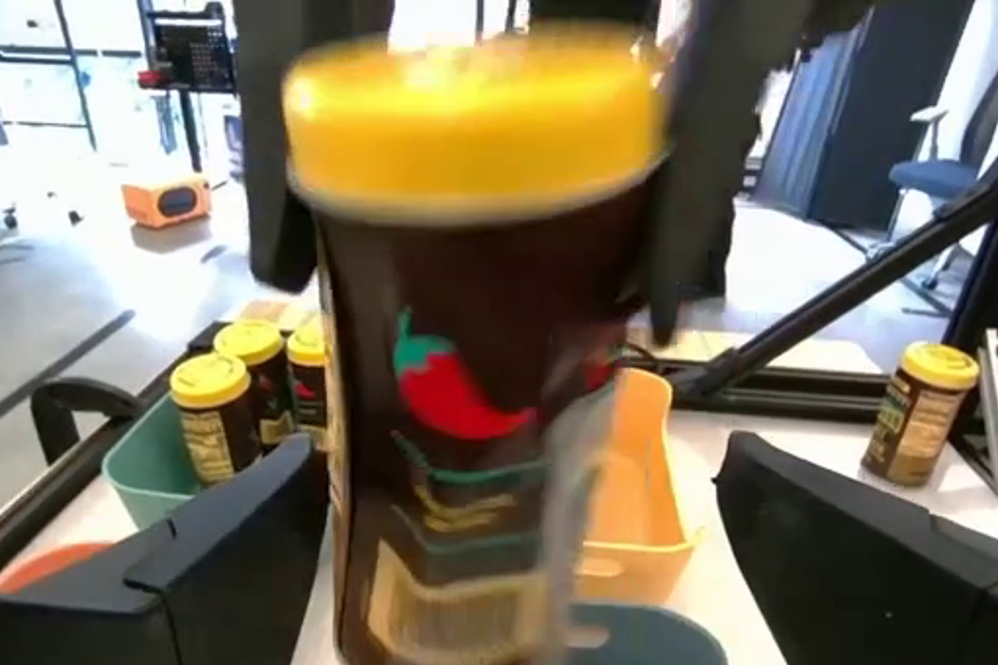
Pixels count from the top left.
Please give distance of the lid at x=208, y=378 from the yellow-lidded spice jar at x=934, y=380. Measure in m. 0.520 meters.
What does the lid at x=208, y=378 measure across (m)? 0.050 meters.
wondering how long the yellow-lidded spice jar at x=934, y=380 is
Measure in m. 0.112 meters.
